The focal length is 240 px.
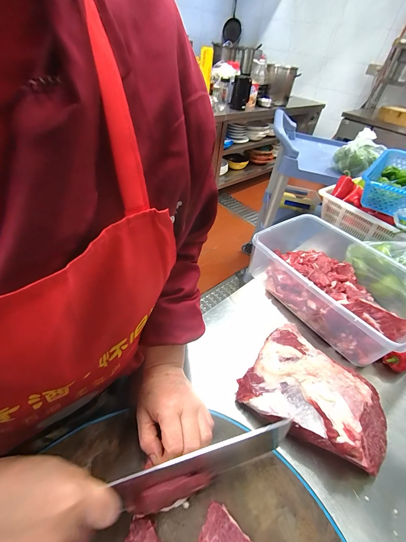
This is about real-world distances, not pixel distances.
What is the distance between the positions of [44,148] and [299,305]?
500mm

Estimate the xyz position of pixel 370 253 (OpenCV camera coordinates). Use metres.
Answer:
(0.395, -0.040, 0.576)

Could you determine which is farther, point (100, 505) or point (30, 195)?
point (100, 505)

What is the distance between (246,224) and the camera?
7.292 ft

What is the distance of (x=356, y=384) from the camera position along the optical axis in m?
0.370

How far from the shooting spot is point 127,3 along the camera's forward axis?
0.151 m

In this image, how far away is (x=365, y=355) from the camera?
427 millimetres

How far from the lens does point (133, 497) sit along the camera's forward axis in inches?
9.27

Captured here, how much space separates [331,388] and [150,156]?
1.273 ft

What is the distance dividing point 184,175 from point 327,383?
35.7 cm

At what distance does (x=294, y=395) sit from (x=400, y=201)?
1.742 ft

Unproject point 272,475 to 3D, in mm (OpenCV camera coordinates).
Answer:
(79, 232, 277)

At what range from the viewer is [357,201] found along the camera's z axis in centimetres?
74.6

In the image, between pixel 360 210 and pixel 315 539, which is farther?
pixel 360 210

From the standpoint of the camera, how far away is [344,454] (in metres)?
0.316

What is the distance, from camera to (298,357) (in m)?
0.387

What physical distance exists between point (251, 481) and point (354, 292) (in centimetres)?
38.2

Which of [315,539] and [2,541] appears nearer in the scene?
[2,541]

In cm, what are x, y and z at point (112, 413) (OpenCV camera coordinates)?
(-11.5, 18.1, 31.0)

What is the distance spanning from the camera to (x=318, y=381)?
36.4 centimetres

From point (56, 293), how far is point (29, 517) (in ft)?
0.518

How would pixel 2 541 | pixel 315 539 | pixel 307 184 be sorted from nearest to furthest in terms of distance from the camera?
1. pixel 2 541
2. pixel 315 539
3. pixel 307 184

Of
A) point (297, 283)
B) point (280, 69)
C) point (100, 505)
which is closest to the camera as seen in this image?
point (100, 505)
